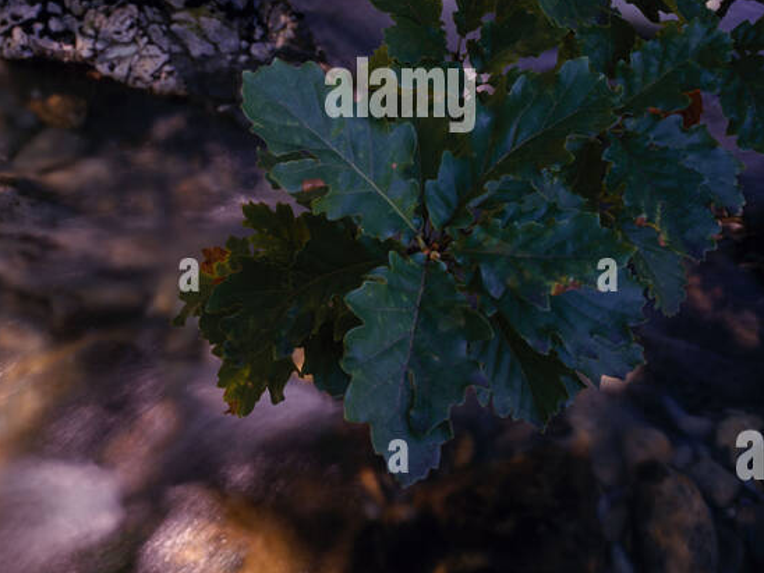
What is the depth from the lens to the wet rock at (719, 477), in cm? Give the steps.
Edge pixels: (692, 452), (733, 508)
Real size across the line of sight ≈ 25.0 cm
Apparent size = √((733 − 692)² + (508 − 452)²) = 69 px
Focal length ≈ 940 px
Distance from the camera = focal length × real size ÷ apparent size = 940 × 25.0 ÷ 69 = 340.6 cm
